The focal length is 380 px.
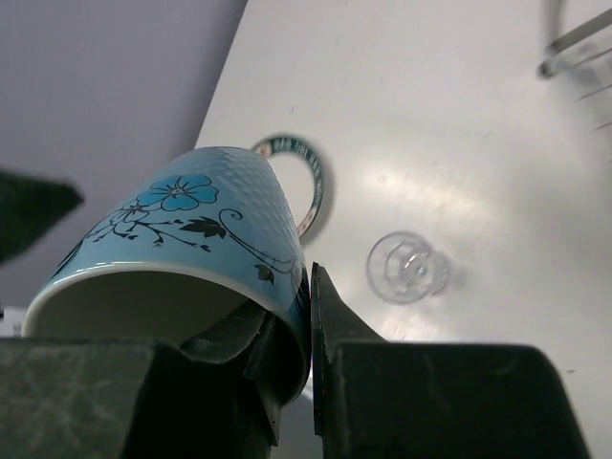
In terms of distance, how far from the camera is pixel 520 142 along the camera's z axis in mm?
465

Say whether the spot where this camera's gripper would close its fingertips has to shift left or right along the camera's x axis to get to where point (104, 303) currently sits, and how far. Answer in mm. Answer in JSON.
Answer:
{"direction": "left", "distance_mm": 67}

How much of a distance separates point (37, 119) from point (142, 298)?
0.61 m

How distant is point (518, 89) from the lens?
18.73 inches

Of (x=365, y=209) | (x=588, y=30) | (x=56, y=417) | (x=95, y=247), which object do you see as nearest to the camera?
(x=56, y=417)

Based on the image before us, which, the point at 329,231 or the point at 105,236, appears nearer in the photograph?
the point at 105,236

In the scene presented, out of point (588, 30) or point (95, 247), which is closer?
point (95, 247)

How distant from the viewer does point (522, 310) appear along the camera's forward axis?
0.44m

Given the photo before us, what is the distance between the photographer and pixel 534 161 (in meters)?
0.45

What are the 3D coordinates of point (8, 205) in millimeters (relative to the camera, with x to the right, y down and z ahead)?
(-168, -13, 204)

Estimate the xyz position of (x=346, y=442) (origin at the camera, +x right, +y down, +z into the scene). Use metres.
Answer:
(0.003, 0.017, 0.029)

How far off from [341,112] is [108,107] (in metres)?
0.41

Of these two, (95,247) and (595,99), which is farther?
(595,99)

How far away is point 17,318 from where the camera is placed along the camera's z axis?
461mm

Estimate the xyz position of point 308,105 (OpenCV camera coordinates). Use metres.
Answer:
(-0.009, -0.212, 0.652)

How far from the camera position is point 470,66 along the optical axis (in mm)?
512

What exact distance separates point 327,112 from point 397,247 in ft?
0.85

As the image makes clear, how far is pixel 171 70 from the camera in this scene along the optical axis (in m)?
0.73

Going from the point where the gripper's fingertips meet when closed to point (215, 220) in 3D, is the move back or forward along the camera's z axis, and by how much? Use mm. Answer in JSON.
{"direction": "back", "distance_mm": 37}

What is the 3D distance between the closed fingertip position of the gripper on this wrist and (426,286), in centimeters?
38.5

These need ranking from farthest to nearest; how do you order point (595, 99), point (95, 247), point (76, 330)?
point (595, 99) > point (76, 330) > point (95, 247)

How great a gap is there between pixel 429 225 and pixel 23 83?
631mm

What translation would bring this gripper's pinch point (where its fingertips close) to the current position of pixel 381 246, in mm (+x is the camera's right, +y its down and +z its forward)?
(102, 8, 393)

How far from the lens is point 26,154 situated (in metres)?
0.59

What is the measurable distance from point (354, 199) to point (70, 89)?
495mm

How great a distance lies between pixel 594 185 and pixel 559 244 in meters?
0.07

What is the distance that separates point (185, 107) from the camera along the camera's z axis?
0.78 meters
